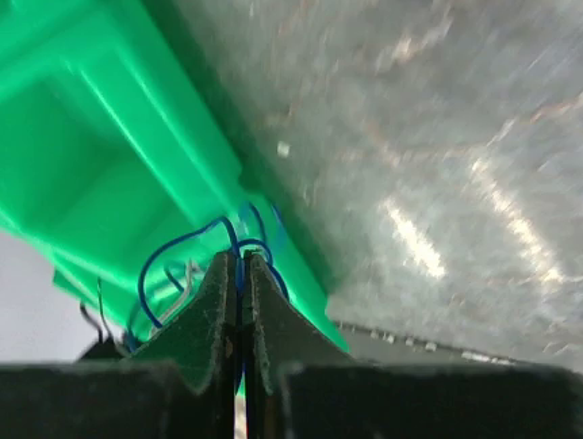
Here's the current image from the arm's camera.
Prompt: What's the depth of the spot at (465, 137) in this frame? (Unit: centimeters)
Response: 17.6 centimeters from the camera.

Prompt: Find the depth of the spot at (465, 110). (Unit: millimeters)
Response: Depth: 167 millimeters.

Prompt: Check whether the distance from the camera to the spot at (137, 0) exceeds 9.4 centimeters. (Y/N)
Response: Y

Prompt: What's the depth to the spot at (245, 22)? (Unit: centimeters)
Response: It's about 18.9 centimeters away.

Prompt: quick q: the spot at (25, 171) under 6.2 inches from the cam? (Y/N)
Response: N

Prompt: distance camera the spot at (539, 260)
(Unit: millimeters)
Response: The depth is 204 millimeters.

